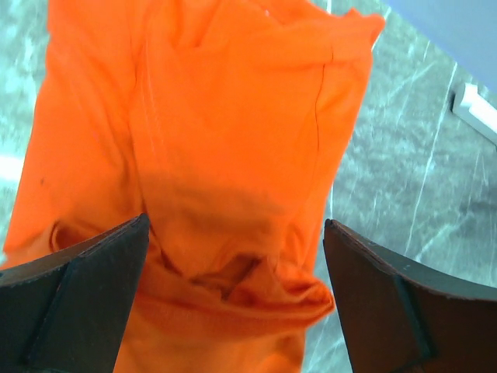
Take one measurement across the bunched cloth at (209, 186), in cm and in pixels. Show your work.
True span ~ 20.7 cm
Opposite edges: (27, 154), (323, 206)
Span in the image = sqrt((323 - 27)**2 + (206 - 154)**2) = 301 px
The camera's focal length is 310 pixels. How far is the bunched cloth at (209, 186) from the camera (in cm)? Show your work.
Distance = focal length * true span / span in the image = 310 * 20.7 / 301 = 21.3 cm
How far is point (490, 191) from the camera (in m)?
0.460
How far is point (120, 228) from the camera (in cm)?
12.5
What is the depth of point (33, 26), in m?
0.168
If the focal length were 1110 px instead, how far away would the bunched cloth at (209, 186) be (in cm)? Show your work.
Distance = focal length * true span / span in the image = 1110 * 20.7 / 301 = 76.3 cm
